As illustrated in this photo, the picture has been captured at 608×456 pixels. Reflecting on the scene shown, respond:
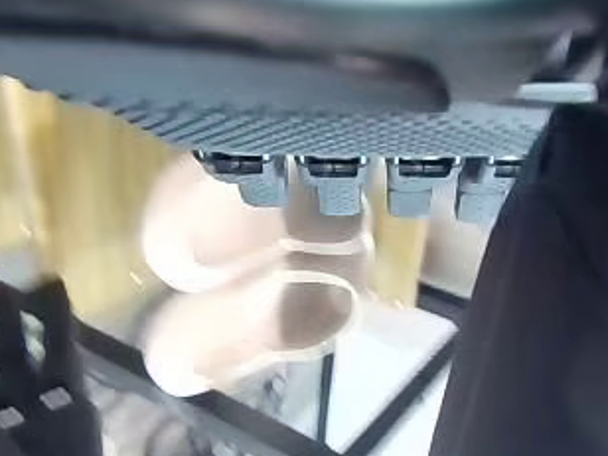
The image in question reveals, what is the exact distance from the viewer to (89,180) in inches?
20.28

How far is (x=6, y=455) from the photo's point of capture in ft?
0.682

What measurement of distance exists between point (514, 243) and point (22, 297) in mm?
303

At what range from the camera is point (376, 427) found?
410mm

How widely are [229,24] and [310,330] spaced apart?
44.2 cm

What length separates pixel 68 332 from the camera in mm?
295

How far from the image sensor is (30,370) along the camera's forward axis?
0.918ft

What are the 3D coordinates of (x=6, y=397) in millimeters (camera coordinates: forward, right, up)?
(271, -128, -74)

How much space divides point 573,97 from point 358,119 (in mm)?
23

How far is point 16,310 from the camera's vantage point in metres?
0.306

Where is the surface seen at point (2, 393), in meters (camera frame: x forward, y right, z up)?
(0.273, -0.130, -0.073)

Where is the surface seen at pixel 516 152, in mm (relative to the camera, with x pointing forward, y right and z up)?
(78, 29, 10)

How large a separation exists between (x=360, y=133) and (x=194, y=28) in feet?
0.103

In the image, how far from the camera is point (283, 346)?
1.550 feet

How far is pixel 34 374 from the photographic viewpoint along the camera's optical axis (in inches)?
10.91

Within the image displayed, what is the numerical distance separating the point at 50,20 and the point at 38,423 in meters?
0.243

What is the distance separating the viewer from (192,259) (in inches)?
14.56

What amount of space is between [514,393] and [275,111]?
3.9 cm
